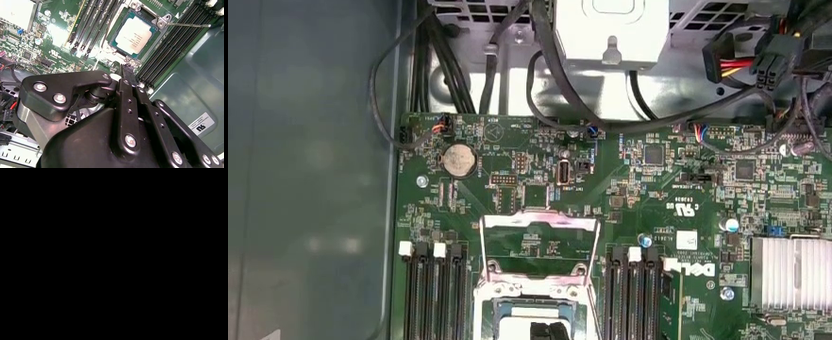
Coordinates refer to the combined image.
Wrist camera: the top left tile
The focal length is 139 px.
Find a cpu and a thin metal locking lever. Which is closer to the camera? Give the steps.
Cpu: pixel (135, 33), depth ≈ 19.9 cm
Thin metal locking lever: pixel (189, 24), depth ≈ 15.4 cm
Compare the depths: 15.4 < 19.9
Closer: thin metal locking lever
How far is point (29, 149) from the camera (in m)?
0.222
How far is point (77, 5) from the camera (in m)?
0.188
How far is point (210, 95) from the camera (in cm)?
15.7
